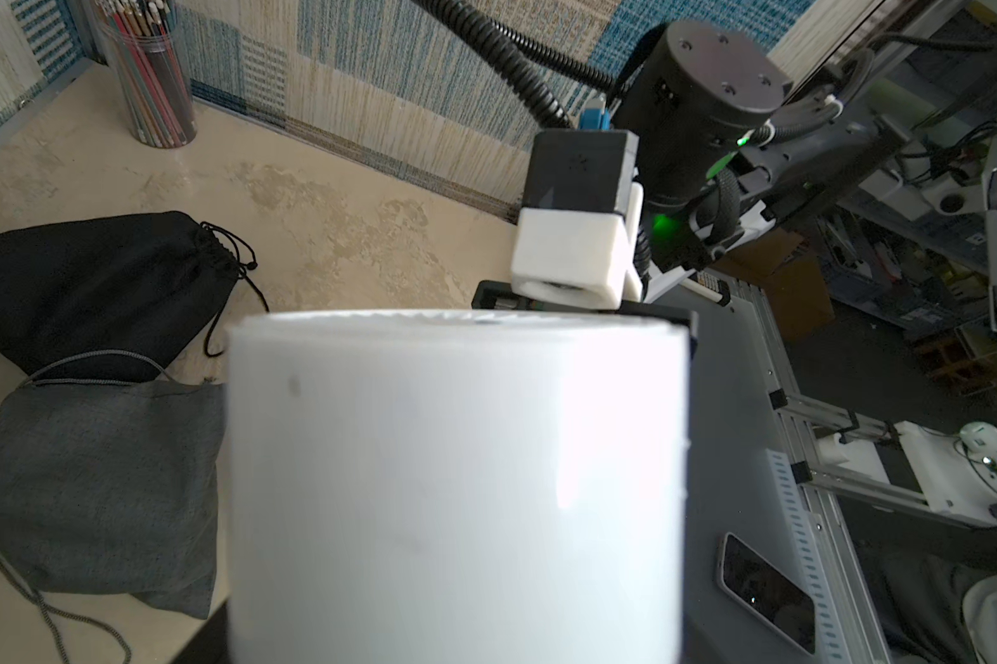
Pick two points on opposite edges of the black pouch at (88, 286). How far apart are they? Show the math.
True size: about 12.2 cm
Opposite edges: (82, 220), (95, 349)
Size in pixels = sqrt((95 - 82)^2 + (349 - 220)^2) = 130 px
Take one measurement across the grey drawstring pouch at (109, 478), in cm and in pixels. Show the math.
True size: about 24.2 cm
Opposite edges: (44, 366), (189, 615)
Size in pixels = sqrt((189 - 44)^2 + (615 - 366)^2) = 288 px
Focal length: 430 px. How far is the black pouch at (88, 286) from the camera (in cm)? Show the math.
Depth = focal length * true size / size in pixels = 430 * 12.2 / 130 = 40.4 cm
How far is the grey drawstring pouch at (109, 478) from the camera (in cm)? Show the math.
Depth = focal length * true size / size in pixels = 430 * 24.2 / 288 = 36.1 cm
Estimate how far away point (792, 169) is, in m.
0.311
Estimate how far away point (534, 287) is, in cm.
14.2
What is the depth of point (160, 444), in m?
0.366
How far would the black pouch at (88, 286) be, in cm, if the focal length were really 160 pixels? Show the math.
Depth = focal length * true size / size in pixels = 160 * 12.2 / 130 = 15.0 cm
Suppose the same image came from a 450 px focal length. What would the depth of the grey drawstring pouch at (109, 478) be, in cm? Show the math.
Depth = focal length * true size / size in pixels = 450 * 24.2 / 288 = 37.8 cm
